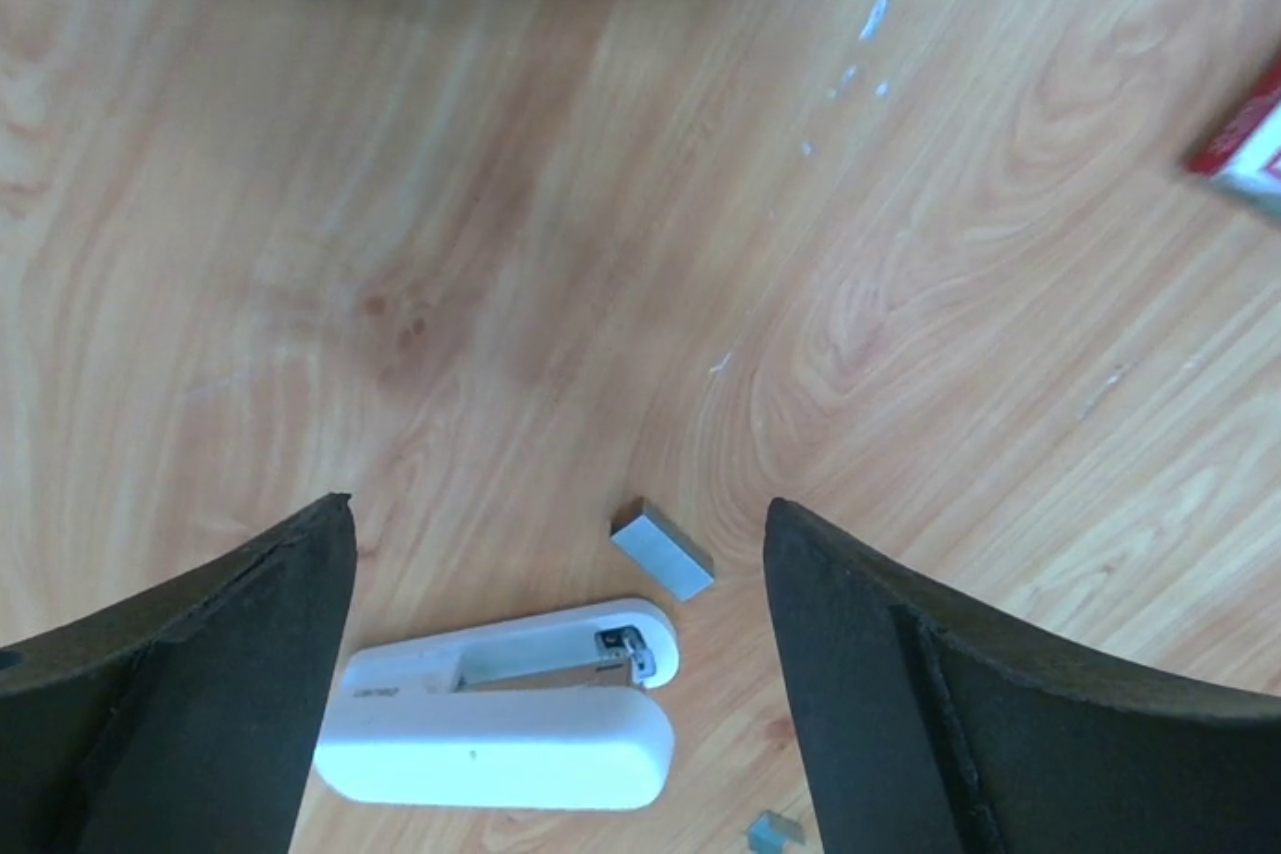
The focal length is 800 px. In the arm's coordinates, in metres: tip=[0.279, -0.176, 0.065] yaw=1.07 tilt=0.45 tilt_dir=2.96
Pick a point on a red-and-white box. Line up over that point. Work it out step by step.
Red-and-white box: at (1267, 159)
Where the gripper would land: (593, 385)
Error right in the image ≈ 0.127 m
Error up in the image ≈ 0.062 m
Image right, in the arm's axes = (cos(yaw), sin(yaw)) = (cos(1.07), sin(1.07)) = (0.480, 0.877)
Image up, in the arm's axes = (-sin(yaw), cos(yaw)) = (-0.877, 0.480)
Move = error right · image right + error up · image up = 0.127 · (0.480, 0.877) + 0.062 · (-0.877, 0.480) = (0.007, 0.141) m
Goal = tip + move = (0.279, -0.176) + (0.007, 0.141) = (0.286, -0.035) m
Distance to move = √(0.007² + 0.141²) = 0.141 m
Lined up before moving (within 0.02 m)? 0.141 ≥ 0.02, so no
